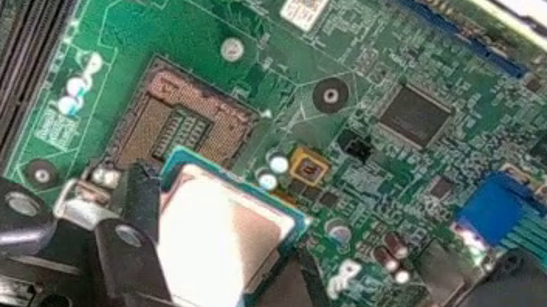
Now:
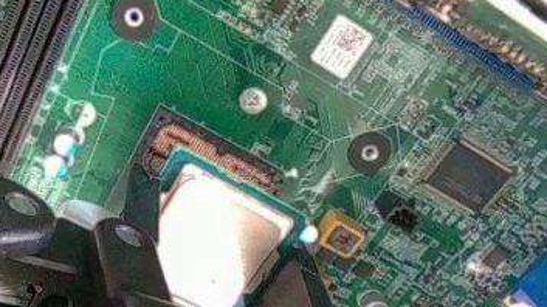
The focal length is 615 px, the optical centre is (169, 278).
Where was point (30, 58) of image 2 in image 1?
[47, 14]
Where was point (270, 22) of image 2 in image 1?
out of view
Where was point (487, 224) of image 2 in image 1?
[432, 158]
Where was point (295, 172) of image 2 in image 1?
[269, 113]
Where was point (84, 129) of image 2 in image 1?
[91, 75]
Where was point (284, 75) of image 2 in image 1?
[257, 28]
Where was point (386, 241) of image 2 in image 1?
[347, 174]
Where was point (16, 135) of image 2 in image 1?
[34, 80]
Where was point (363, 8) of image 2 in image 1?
out of view
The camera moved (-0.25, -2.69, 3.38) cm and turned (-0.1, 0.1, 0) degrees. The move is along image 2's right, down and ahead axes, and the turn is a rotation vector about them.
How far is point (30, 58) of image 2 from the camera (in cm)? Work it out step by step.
In image 1: (47, 14)
Lens distortion: small
Corrected for the turn = (47, 14) rotated by (0.1, -0.1, 0) degrees = (46, 13)
Shift in y = 13 - 58 = -45 px
Pixels from centre = 13 - 278 = -265 px
Depth = (focal length * move down - pixels from centre * move ahead) / shift = (615 * (-2.69) - (-265) * 3.38) / (-45) = (-1654.35 - (-895.7)) / (-45) = -758.65 / (-45) = 16.9 cm
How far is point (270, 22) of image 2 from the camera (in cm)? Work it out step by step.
In image 1: out of view, so can't triangulate
Depth ≈ 15.8 cm
